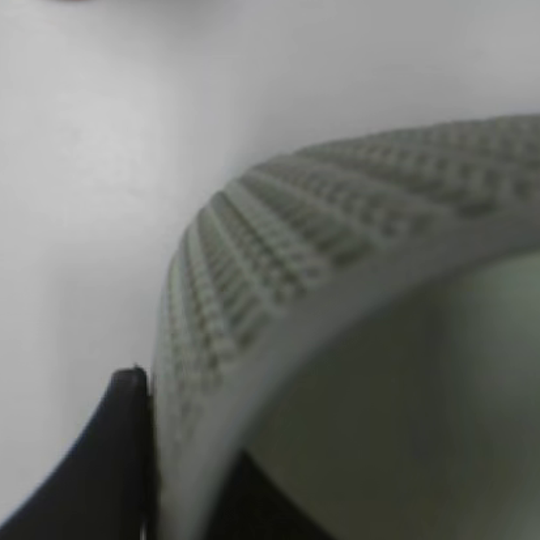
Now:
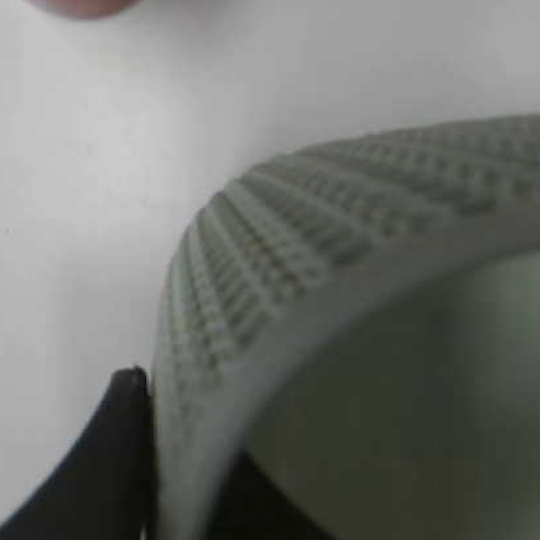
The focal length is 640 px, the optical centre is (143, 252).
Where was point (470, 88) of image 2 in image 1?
[458, 73]
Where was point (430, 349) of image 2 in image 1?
[416, 335]
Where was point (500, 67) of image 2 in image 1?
[488, 52]
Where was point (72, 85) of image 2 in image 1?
[58, 67]
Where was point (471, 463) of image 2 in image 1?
[455, 448]
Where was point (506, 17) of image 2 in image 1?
[495, 2]
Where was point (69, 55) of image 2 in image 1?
[56, 36]
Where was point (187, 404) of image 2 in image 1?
on the gripper
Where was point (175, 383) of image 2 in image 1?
on the gripper
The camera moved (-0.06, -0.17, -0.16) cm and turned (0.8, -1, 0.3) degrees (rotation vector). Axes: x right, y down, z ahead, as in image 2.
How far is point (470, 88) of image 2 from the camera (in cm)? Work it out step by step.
Match in image 1: (458, 73)
Lens distortion: small
With the camera's turn undone = (458, 73) rotated by (-0.8, 1, -0.3) degrees = (470, 79)
Parallax in y = 79 - 88 = -9 px, too small to triangulate
Depth by eye: about 17.7 cm
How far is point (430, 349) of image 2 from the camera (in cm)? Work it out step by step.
Match in image 1: (416, 335)
Lens distortion: small
With the camera's turn undone = (416, 335) rotated by (-0.8, 1, -0.3) degrees = (430, 343)
Parallax in y = 343 - 349 = -6 px, too small to triangulate
Depth by eye: about 16.6 cm
